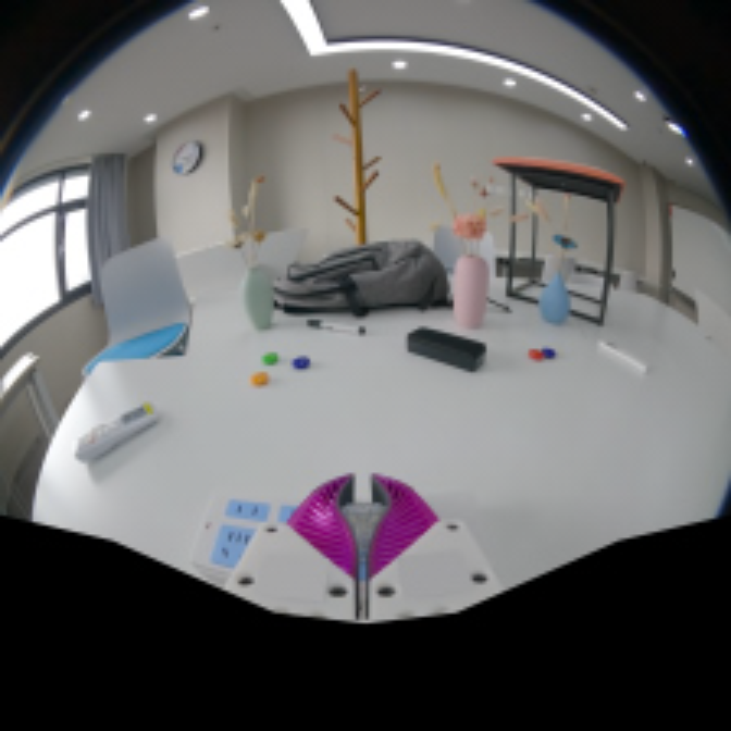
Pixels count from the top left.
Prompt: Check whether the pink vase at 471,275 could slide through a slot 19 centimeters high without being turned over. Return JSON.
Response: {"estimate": true}

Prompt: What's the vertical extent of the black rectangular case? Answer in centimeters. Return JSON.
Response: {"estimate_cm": 3.3}

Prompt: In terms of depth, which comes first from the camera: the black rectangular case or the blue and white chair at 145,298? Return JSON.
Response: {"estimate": "black rectangular case"}

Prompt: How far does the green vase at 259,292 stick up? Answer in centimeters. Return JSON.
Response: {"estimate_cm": 13.8}

